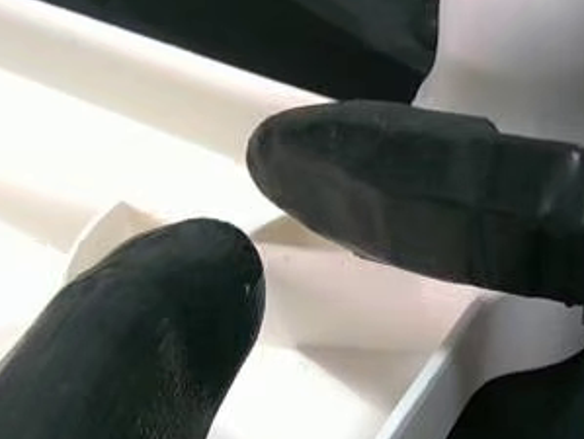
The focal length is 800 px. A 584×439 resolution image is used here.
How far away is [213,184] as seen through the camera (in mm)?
204

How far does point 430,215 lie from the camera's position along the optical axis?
0.117 metres

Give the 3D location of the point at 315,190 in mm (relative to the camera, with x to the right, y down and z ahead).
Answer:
(4, -5, 127)

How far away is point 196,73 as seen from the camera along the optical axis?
206mm

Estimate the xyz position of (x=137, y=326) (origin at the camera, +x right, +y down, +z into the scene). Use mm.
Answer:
(-13, 9, 73)

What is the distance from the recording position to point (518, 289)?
11.5 centimetres

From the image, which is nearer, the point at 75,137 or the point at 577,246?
the point at 577,246

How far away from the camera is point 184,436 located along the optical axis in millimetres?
81

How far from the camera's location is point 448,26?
15.5cm

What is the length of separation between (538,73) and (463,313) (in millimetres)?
48

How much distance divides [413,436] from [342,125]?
0.201ft

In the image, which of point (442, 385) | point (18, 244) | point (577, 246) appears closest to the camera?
point (577, 246)

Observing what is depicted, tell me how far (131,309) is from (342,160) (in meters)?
0.054

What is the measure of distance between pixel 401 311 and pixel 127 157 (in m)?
0.091

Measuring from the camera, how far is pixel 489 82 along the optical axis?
149 mm

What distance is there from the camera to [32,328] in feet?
0.245

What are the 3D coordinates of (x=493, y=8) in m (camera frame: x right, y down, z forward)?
(0.037, -0.038, 0.142)

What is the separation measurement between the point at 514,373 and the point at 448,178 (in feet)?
0.241

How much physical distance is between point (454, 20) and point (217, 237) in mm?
81

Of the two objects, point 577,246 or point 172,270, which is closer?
point 172,270

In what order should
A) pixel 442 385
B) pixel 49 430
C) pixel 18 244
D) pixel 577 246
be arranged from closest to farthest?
pixel 49 430, pixel 577 246, pixel 442 385, pixel 18 244

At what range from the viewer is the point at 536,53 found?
141 millimetres

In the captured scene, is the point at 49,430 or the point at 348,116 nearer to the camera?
the point at 49,430
